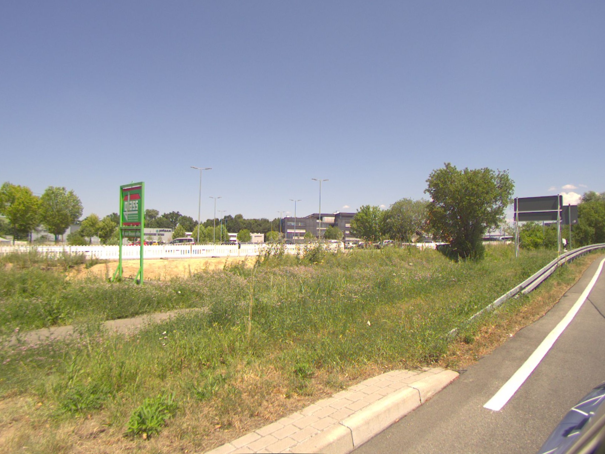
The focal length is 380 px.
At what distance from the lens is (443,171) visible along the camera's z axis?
31650 mm

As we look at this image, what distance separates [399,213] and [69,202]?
59.3m

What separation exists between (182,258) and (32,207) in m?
39.2

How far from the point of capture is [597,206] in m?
70.0

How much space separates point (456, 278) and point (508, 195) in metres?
22.8

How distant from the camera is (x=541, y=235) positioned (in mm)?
48315

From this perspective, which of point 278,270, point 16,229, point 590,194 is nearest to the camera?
point 278,270

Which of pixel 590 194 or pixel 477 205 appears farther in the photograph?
pixel 590 194

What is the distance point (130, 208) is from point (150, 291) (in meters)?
3.69

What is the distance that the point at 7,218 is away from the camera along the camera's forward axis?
53.0 metres

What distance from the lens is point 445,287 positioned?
980cm

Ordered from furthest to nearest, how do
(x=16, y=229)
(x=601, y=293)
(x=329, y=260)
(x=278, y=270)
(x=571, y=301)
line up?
(x=16, y=229) > (x=329, y=260) > (x=278, y=270) > (x=601, y=293) > (x=571, y=301)

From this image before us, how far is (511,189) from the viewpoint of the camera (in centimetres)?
3049

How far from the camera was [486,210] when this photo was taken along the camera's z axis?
29694mm

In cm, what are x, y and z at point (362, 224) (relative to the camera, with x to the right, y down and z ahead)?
(1254, -47, 8004)

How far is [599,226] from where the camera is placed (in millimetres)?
68000

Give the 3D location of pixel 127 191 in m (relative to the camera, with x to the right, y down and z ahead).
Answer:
(-6.15, -1.19, 12.83)

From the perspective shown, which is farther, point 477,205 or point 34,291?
point 477,205

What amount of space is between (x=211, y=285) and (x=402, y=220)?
185ft

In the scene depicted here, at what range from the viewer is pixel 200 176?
46.0 meters

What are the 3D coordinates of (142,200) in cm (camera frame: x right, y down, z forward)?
(-525, -83, 1205)

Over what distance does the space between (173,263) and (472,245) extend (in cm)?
2374

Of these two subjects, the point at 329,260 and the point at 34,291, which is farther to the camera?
the point at 329,260
